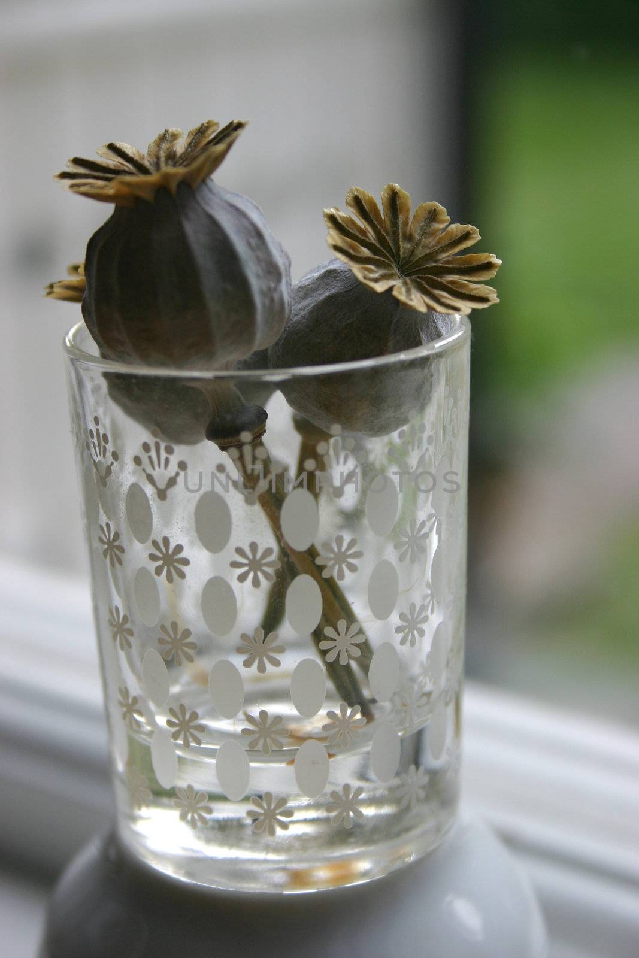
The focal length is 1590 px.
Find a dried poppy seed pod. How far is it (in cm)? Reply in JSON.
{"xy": [379, 309], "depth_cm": 25.3}
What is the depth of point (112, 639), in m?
0.28
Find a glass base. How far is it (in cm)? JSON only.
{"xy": [308, 831], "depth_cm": 26.9}
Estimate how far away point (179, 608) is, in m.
0.27
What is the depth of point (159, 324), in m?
0.24
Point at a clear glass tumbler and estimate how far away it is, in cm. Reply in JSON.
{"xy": [281, 608], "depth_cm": 26.6}
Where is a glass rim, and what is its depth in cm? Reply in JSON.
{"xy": [270, 373], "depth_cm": 24.6}
